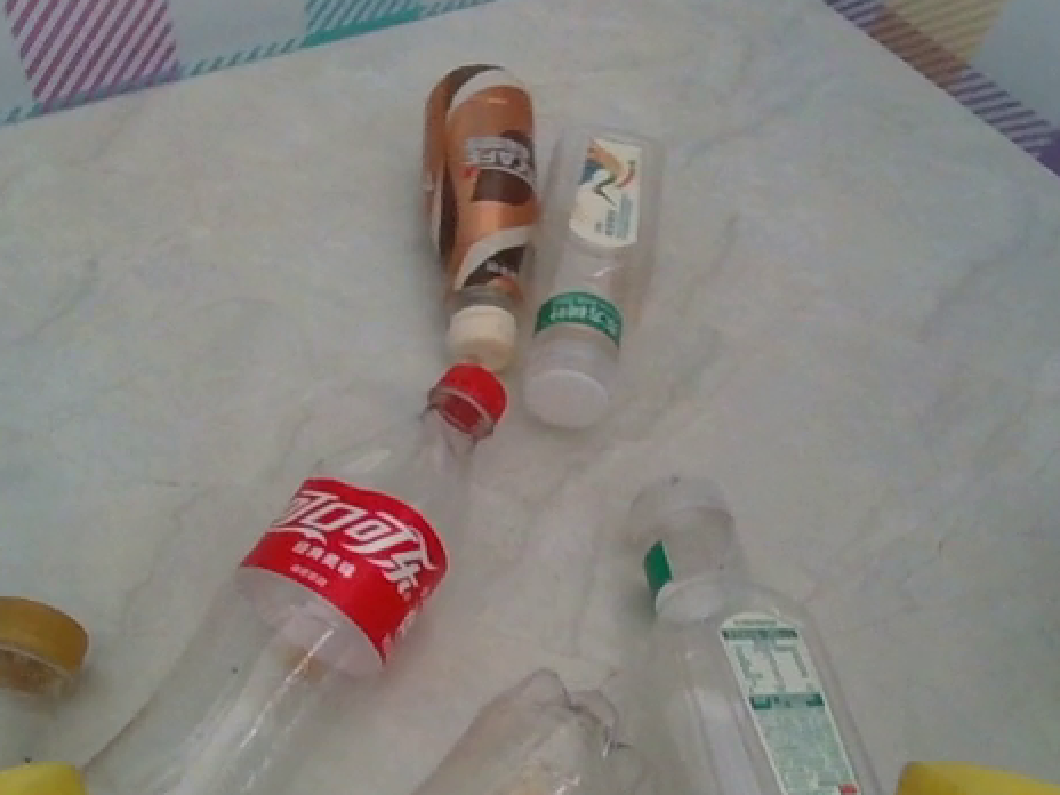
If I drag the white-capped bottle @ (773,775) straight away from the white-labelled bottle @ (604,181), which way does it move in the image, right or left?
Right.

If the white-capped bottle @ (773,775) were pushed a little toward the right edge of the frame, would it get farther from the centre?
Yes.

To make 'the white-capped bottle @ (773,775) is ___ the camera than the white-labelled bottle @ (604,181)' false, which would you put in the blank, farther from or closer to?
Farther from.

